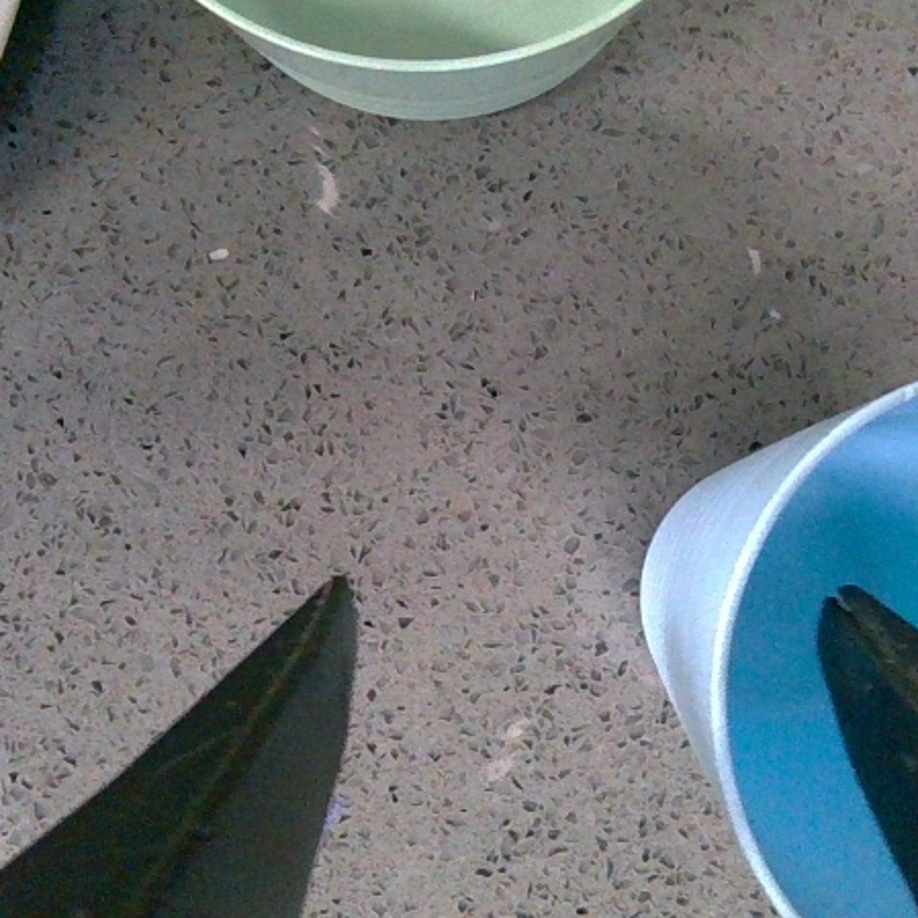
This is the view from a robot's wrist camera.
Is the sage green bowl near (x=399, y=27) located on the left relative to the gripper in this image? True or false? true
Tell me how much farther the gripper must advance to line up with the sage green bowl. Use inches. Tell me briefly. 4.8 inches in the pointing direction.
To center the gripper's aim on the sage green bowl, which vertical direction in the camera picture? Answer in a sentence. Move up in the image.
